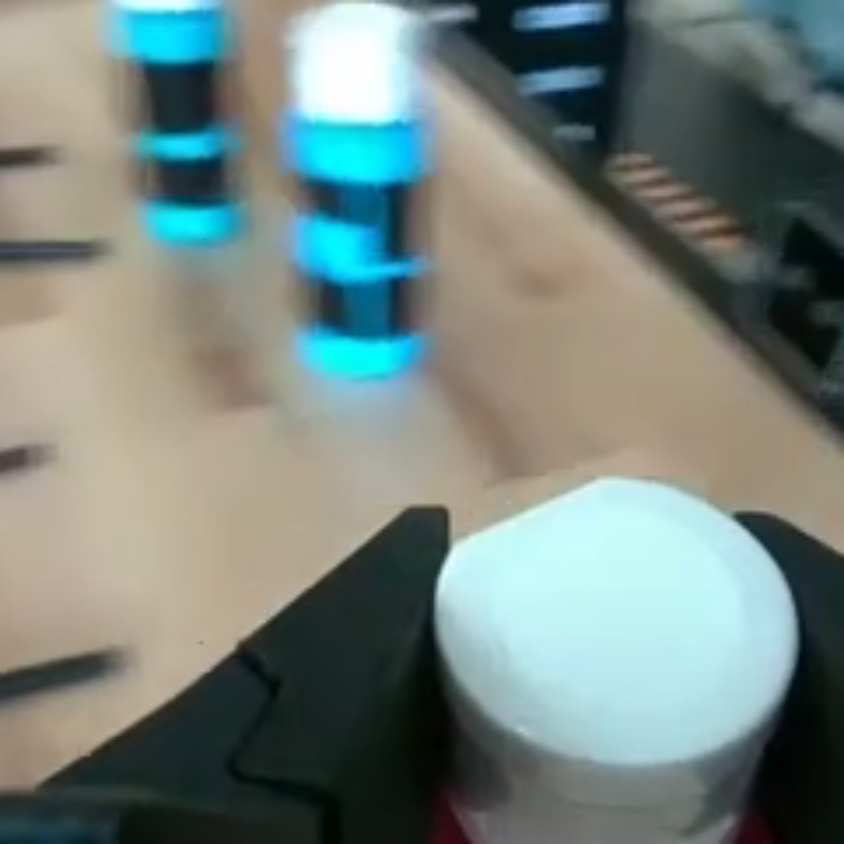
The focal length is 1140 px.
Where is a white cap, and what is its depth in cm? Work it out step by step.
Position in the image: (355, 40)
Edge pixels: (292, 61), (425, 61)
Size in pixels = 425 - 292 = 133 px
Actual size: about 3.3 cm
Depth = focal length * actual size / size in pixels = 1140 * 3.3 / 133 = 28.3 cm
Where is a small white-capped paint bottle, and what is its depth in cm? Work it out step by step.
Position in the image: (611, 600)
Edge pixels: (452, 708), (791, 679)
Size in pixels = sqrt((791 - 452)^2 + (708 - 679)^2) = 340 px
Actual size: about 2.4 cm
Depth = focal length * actual size / size in pixels = 1140 * 2.4 / 340 = 8.0 cm
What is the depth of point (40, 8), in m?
0.53
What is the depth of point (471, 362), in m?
0.33
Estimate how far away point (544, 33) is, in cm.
70.8
